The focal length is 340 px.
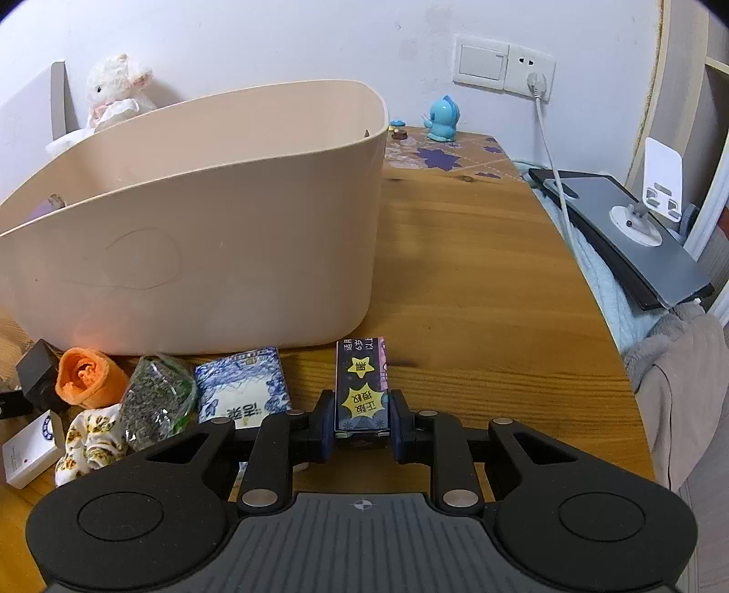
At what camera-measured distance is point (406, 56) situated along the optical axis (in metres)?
0.413

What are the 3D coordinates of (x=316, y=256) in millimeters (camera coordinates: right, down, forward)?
(-20, -26, 139)

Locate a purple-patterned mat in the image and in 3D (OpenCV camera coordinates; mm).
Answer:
(437,157), at (93, -210, 398)

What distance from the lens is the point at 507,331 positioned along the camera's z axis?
8.01 inches

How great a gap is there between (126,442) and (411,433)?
15.0 cm

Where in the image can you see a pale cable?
(553, 168)

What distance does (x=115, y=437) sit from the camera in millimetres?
131

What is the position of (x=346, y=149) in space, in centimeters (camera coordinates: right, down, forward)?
(-0.7, -5.8, 10.7)

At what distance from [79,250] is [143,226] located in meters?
0.041

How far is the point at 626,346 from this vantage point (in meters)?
0.314

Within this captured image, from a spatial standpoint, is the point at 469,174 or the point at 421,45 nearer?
the point at 469,174

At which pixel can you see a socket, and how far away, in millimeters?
(531, 68), 390 millimeters

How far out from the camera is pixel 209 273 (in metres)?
0.134

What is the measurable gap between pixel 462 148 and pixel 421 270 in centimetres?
30.2

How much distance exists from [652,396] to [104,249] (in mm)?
462

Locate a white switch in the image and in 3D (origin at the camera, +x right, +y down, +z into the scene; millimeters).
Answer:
[480,62], at (182, -406, 400)

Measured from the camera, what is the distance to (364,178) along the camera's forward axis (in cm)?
12.2

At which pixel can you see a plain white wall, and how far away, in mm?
[273,41], 395 mm

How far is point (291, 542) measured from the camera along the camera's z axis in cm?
4.5

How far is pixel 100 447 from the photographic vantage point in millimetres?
125

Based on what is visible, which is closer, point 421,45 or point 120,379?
point 120,379

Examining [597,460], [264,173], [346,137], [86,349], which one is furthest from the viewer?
[346,137]
